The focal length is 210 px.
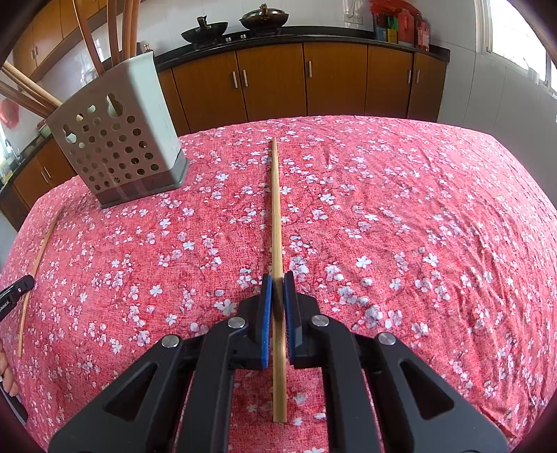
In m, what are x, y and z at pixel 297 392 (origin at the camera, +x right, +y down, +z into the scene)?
(0.010, 0.088, 0.089)

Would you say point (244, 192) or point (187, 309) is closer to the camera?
point (187, 309)

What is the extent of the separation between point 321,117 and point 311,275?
25.9 centimetres

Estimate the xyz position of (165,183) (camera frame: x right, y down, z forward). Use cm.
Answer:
(-12.0, -4.7, 20.5)

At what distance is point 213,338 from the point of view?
6.5 cm

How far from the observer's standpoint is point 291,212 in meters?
0.17

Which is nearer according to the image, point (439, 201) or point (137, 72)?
point (137, 72)

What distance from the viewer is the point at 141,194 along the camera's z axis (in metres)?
0.21

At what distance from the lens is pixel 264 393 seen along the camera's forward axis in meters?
0.09

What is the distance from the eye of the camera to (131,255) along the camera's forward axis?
0.515 ft

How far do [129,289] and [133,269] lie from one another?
0.02m

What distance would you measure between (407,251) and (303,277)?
80mm

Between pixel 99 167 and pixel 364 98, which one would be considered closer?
pixel 99 167

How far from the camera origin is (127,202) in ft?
0.68

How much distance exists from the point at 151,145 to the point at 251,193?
110mm

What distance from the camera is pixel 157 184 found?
0.20 m

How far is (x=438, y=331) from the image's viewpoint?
9.5 cm
